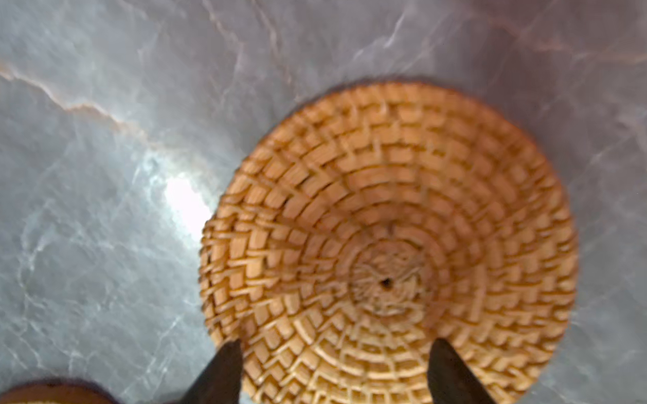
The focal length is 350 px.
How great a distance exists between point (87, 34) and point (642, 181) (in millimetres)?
159

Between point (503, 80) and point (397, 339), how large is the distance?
0.249ft

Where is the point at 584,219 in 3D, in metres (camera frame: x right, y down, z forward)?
(0.078, 0.005, 0.102)

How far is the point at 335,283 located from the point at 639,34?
0.105 metres

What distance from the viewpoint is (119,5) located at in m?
0.087

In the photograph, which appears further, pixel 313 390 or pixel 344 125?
pixel 313 390

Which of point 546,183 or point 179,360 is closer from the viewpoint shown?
point 546,183

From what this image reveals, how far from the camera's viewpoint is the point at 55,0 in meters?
0.087

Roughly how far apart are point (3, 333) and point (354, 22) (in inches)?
5.41

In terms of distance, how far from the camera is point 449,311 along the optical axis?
10.5cm

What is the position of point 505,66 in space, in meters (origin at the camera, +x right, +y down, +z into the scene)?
(0.050, -0.034, 0.089)

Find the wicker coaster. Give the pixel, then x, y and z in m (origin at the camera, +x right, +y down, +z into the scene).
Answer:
(388, 262), at (0.019, 0.016, 0.102)

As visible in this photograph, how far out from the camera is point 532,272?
101mm

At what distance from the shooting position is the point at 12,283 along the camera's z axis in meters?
0.111

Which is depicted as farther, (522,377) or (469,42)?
(522,377)

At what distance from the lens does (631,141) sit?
94 millimetres

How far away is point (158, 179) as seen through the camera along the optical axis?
0.100m

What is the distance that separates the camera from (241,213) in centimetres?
9.8
